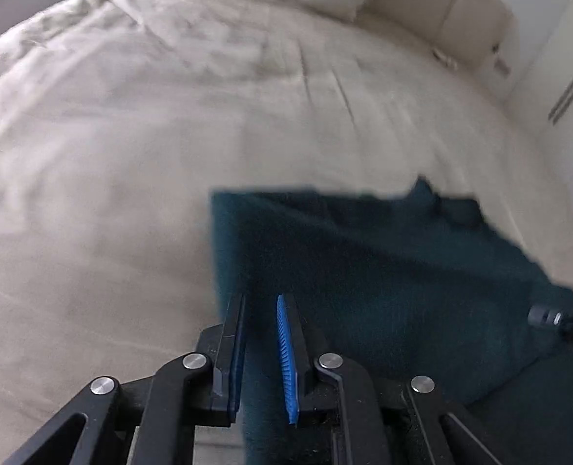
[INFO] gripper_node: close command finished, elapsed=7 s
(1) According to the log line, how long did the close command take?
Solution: 7 s
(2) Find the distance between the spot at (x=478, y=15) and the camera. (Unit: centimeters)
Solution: 119.0
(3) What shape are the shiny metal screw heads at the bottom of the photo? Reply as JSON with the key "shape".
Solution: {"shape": "round"}
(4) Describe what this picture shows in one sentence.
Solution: A black gripper is held near a dark teal cloth lying on a pale, wrinkled fabric surface.
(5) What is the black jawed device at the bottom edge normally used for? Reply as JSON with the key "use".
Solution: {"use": "gripping and picking up objects"}
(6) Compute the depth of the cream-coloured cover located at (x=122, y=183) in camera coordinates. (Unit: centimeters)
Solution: 16.7
